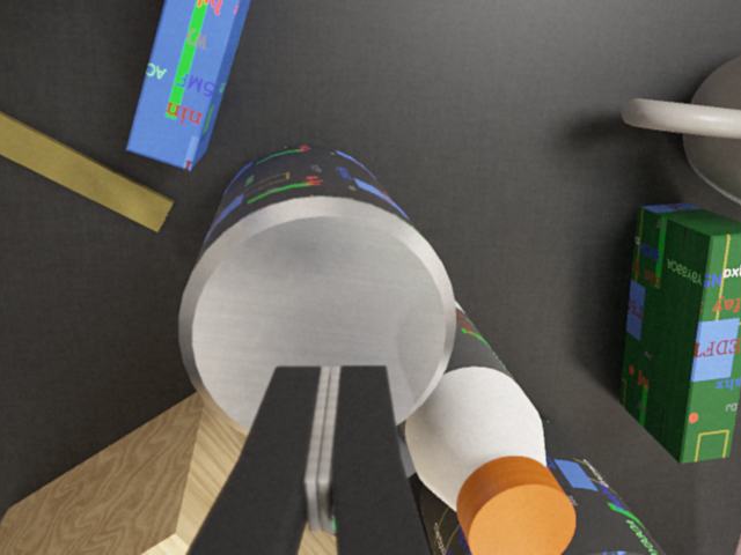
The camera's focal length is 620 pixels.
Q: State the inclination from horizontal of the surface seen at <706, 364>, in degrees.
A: 0
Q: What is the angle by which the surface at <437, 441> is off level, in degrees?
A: 71
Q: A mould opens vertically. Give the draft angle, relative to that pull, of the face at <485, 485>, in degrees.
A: 0
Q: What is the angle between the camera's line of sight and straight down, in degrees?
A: 21
